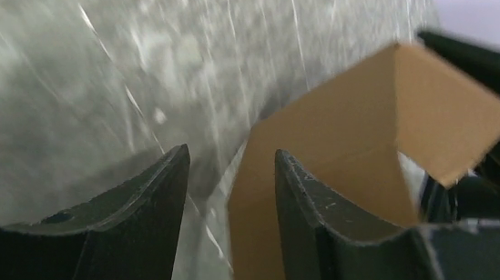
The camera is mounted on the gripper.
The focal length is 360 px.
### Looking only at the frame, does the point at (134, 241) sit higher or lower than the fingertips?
Lower.

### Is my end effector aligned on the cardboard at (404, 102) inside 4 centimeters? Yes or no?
No.

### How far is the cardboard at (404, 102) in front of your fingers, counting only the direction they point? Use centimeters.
Roughly 2.2 centimeters.

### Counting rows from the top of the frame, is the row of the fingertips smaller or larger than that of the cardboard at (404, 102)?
Larger.

